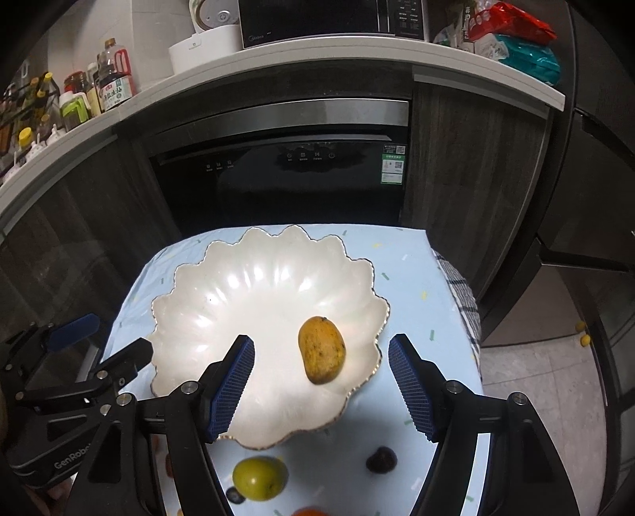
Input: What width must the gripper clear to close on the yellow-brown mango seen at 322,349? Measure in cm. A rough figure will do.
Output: Around 5 centimeters
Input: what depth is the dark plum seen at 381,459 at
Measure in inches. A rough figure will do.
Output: Around 7 inches
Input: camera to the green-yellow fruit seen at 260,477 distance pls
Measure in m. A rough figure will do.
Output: Around 0.15 meters
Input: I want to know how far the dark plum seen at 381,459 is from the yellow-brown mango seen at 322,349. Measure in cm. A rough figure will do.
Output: Around 13 centimeters
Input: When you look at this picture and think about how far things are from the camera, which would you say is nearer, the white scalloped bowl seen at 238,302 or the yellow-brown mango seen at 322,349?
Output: The yellow-brown mango
